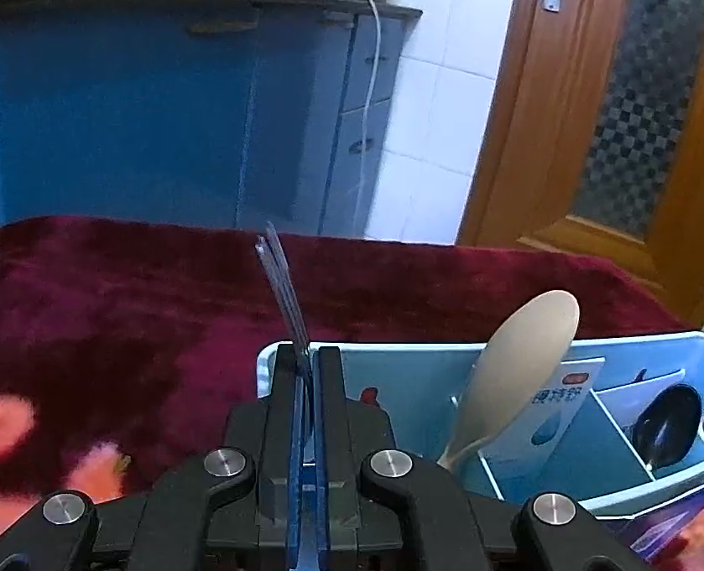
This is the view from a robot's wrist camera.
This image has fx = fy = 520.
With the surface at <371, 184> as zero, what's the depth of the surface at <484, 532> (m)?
-1.470 metres

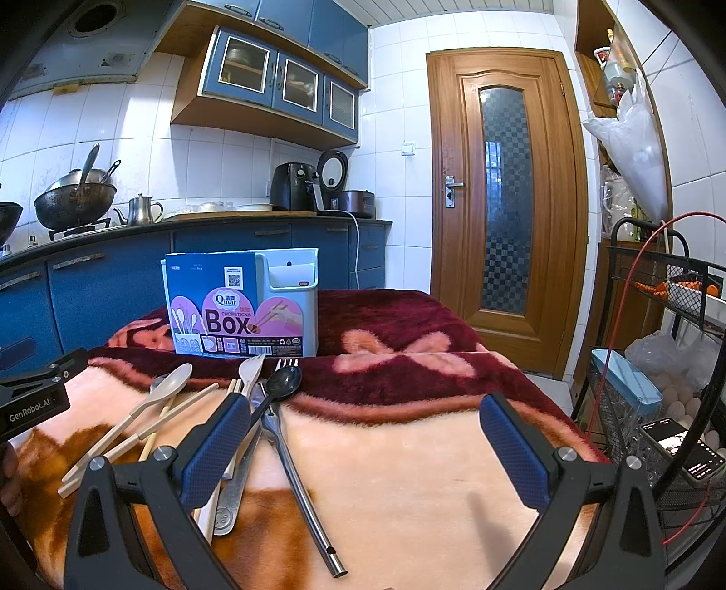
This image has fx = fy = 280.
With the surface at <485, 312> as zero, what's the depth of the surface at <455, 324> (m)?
-1.035 metres

